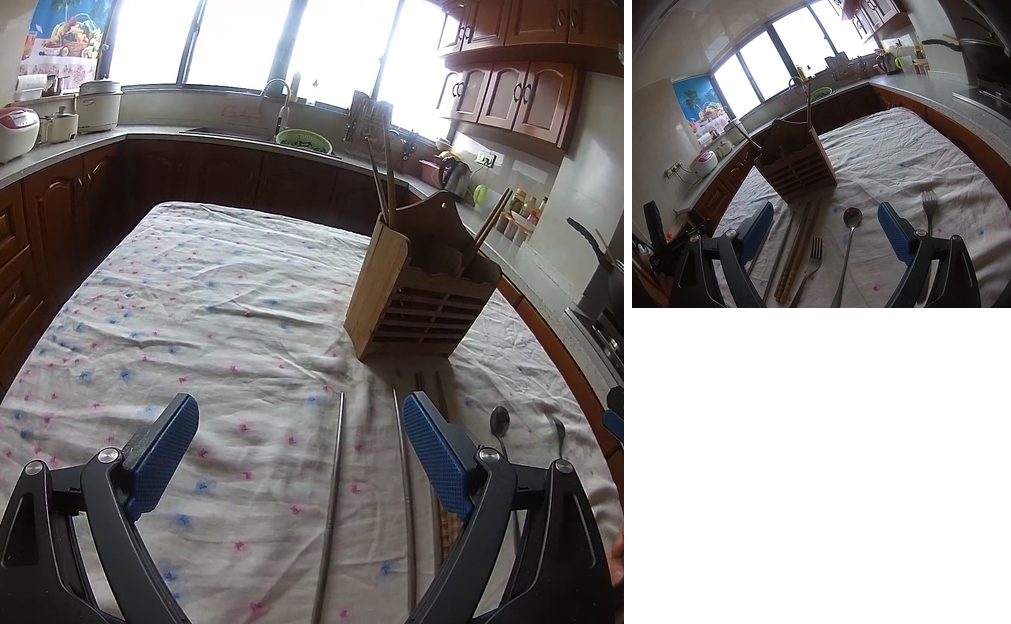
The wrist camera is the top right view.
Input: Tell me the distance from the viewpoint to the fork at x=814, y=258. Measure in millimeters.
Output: 204
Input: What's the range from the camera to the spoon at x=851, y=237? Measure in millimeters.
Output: 214
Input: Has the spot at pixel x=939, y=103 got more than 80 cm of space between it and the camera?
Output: No
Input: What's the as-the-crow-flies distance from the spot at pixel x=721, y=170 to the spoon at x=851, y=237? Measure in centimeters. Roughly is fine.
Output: 128
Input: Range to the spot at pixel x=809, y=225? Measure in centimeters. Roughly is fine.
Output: 27
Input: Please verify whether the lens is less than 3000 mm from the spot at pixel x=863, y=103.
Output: Yes
